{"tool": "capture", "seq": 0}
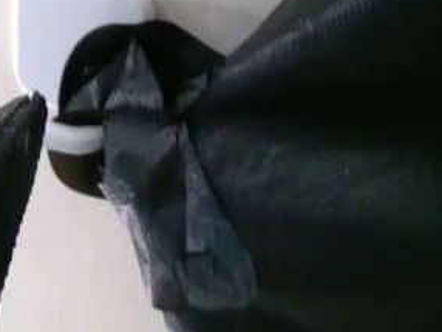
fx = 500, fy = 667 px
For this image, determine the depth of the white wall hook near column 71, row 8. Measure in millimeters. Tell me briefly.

167 millimetres, roughly.

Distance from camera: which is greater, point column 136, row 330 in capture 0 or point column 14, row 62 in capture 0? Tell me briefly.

point column 136, row 330 in capture 0

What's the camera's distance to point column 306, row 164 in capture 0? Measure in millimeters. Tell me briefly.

Looks like 139 millimetres.

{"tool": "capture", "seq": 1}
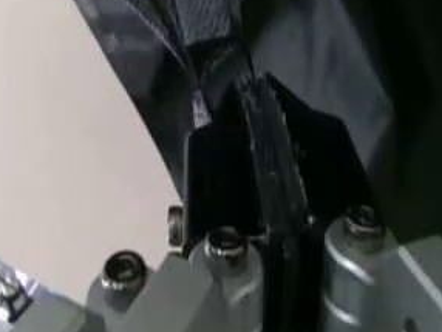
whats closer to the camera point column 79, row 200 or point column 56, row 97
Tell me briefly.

That would be point column 56, row 97.

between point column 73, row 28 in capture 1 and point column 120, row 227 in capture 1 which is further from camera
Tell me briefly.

Farther: point column 120, row 227 in capture 1

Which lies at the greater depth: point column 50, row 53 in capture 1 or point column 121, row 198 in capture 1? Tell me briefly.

The more distant is point column 121, row 198 in capture 1.

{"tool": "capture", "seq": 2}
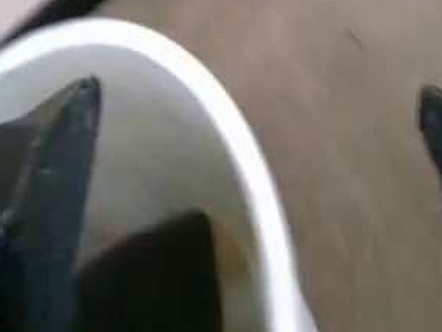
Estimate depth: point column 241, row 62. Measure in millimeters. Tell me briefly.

I'd say 545 millimetres.

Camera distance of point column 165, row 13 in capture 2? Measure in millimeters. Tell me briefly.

Looks like 607 millimetres.

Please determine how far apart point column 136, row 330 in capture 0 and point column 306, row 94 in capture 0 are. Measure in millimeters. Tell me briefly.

That's roughly 144 millimetres.

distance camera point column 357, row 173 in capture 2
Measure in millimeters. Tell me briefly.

It's about 452 millimetres away.

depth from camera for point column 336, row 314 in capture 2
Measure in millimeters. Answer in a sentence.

The camera is 424 millimetres from point column 336, row 314 in capture 2.

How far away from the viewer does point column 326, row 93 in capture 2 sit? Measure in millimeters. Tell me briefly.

Its depth is about 488 millimetres.

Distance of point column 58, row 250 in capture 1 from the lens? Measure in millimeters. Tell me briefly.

Roughly 529 millimetres from the viewpoint.

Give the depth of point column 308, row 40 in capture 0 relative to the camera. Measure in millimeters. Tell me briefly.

It's about 122 millimetres away.

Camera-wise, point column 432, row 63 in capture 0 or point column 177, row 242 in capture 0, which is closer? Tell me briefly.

It's point column 432, row 63 in capture 0.

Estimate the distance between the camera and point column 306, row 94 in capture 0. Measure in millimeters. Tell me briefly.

Roughly 130 millimetres from the viewpoint.

